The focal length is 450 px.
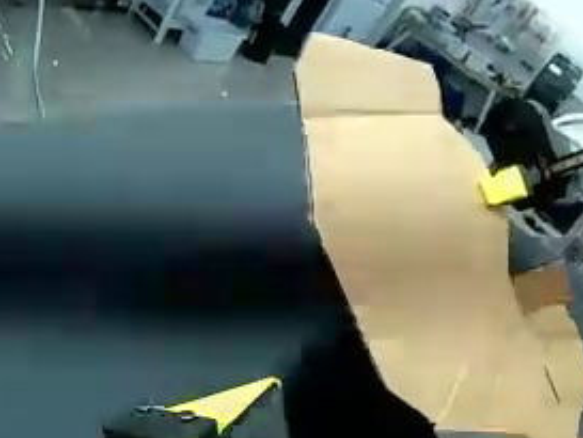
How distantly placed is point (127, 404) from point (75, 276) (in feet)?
0.315

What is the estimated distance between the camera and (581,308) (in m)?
0.582

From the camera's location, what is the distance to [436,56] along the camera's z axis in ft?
14.092

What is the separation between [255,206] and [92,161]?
6.45 inches

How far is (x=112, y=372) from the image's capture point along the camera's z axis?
238 millimetres

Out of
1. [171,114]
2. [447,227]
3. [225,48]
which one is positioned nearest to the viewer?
[447,227]

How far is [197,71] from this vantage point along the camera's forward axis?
2.764 metres

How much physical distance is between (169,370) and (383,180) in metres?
0.171

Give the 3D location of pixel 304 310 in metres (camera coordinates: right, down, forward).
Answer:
(0.008, 0.071, 0.350)

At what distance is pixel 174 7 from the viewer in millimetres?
2721

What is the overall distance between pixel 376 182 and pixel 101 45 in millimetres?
2717

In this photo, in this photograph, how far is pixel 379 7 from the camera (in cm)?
420.2

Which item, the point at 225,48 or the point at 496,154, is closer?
the point at 496,154

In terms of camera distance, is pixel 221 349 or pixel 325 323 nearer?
pixel 221 349

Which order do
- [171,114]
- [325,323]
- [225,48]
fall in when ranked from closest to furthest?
[325,323] < [171,114] < [225,48]

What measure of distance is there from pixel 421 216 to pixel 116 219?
0.231 meters

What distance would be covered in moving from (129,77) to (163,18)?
29.72 inches

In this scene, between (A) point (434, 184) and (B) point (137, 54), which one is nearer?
(A) point (434, 184)

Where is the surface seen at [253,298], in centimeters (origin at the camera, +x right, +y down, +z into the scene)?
(-3.1, 5.8, 33.8)

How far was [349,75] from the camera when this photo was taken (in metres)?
0.255

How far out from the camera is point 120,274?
29.9 centimetres

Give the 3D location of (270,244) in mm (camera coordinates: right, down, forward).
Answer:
(-19, 22, 401)

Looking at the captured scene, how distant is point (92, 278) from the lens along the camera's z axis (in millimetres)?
285
